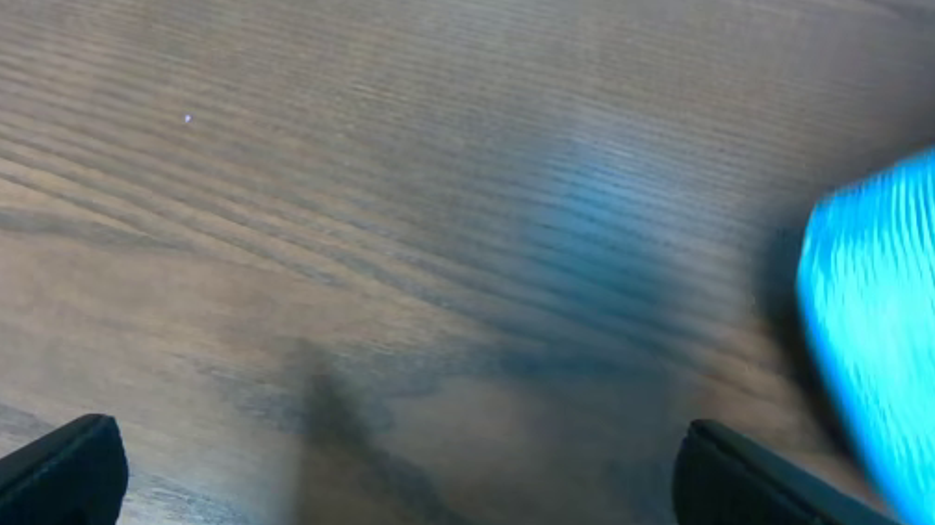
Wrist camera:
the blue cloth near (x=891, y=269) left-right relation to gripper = Right
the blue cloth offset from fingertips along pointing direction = 5.6 centimeters
